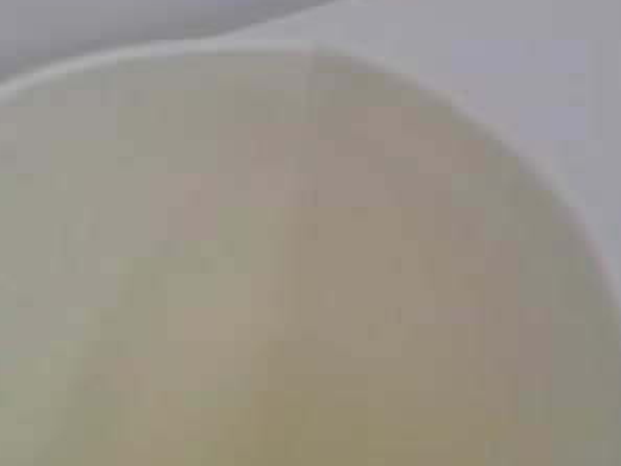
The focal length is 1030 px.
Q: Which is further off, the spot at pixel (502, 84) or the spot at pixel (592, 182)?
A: The spot at pixel (502, 84) is deeper.
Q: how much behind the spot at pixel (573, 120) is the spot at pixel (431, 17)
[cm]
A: by 7.8 cm
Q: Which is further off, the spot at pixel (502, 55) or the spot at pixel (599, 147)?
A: The spot at pixel (502, 55) is further away.
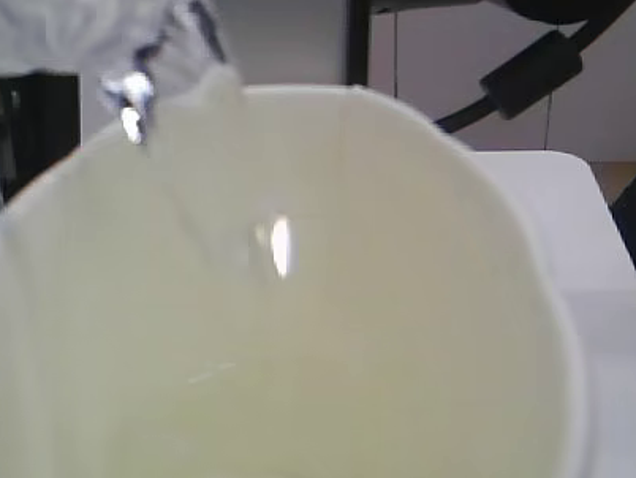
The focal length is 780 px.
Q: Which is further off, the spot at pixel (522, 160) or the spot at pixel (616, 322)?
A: The spot at pixel (522, 160) is deeper.
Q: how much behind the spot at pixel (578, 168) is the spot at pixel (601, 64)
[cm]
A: by 130.8 cm
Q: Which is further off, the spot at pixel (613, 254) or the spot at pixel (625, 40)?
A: The spot at pixel (625, 40) is further away.
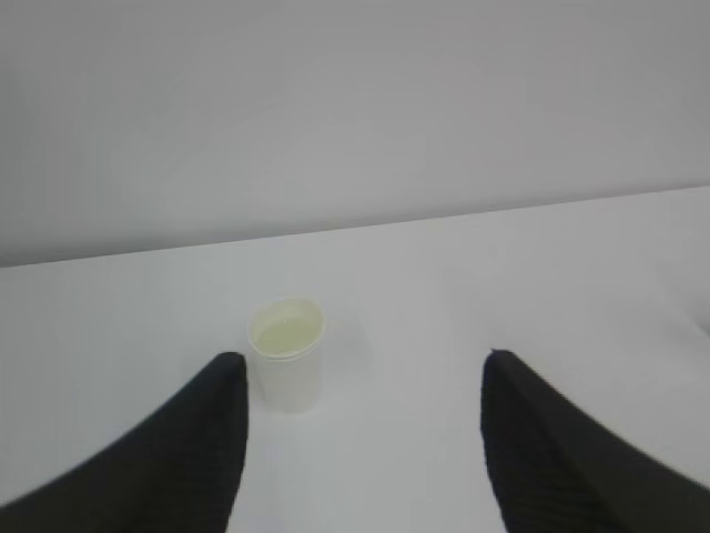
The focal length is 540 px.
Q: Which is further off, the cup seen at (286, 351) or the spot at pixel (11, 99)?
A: The spot at pixel (11, 99) is deeper.
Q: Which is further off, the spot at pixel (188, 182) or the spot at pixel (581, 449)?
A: The spot at pixel (188, 182) is further away.
